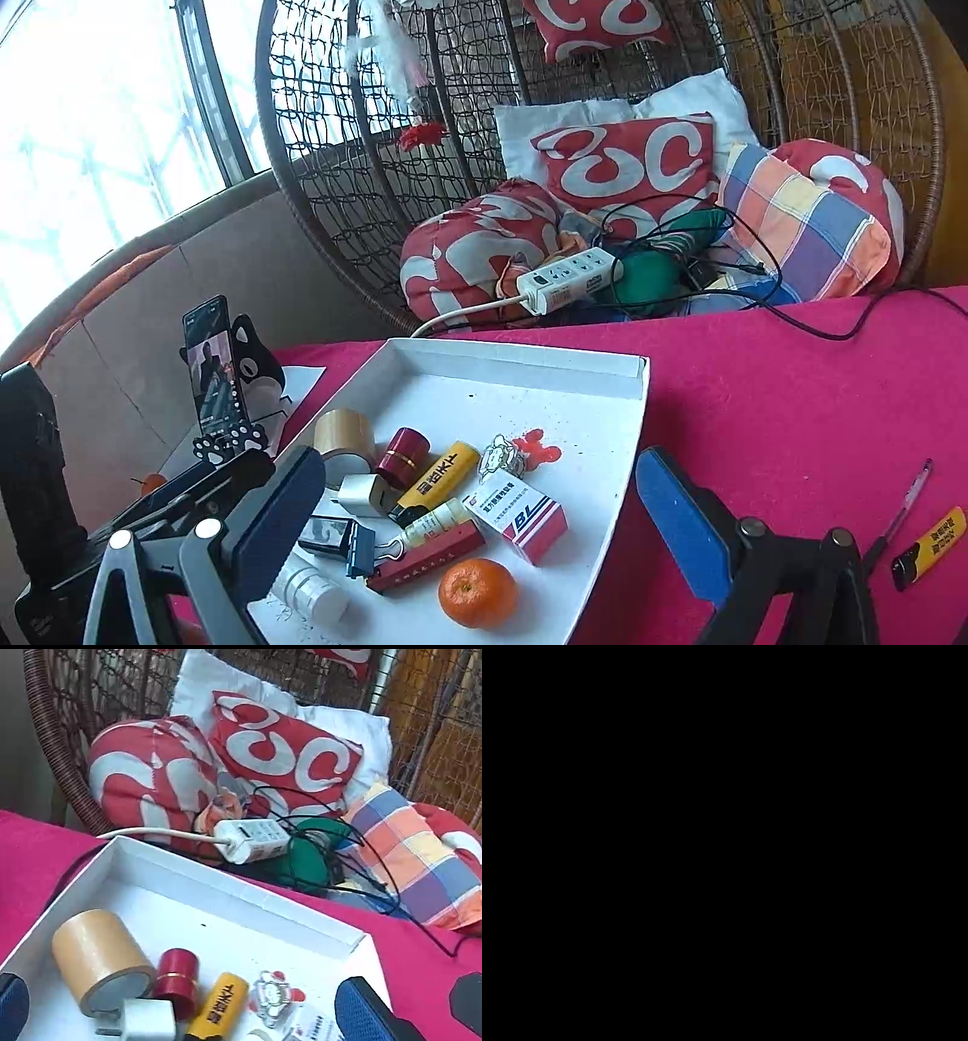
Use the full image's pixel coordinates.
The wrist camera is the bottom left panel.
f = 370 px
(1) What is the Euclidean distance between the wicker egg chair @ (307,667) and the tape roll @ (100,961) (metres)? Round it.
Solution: 0.96m
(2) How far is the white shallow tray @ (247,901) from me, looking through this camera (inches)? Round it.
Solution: 13in
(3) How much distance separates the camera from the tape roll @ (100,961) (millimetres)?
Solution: 177mm
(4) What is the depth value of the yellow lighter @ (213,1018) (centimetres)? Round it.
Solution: 21cm
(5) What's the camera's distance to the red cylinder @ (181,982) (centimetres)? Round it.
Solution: 21cm
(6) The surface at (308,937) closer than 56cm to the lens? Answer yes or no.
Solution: yes
